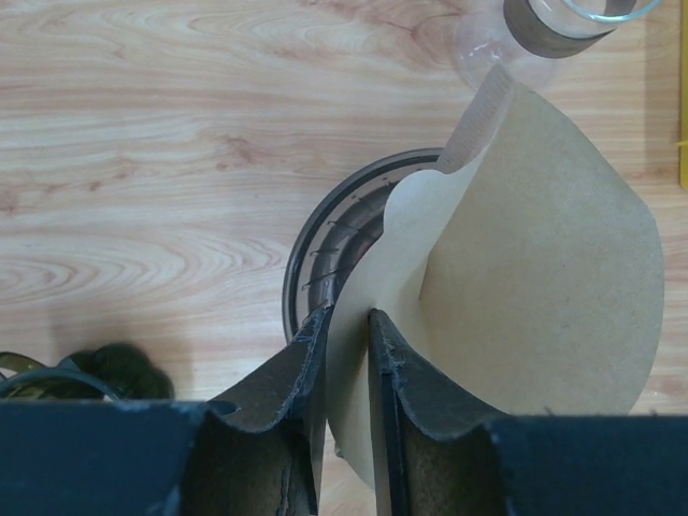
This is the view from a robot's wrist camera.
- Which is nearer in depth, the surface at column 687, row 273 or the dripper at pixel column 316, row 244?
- the dripper at pixel column 316, row 244
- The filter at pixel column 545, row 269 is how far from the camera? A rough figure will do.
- 15 centimeters
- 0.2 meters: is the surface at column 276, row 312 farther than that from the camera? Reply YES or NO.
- YES
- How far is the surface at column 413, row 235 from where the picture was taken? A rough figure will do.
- 15 centimeters
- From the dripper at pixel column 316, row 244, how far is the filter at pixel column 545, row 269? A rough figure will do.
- 8 centimeters
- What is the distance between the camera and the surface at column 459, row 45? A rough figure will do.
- 35 centimeters
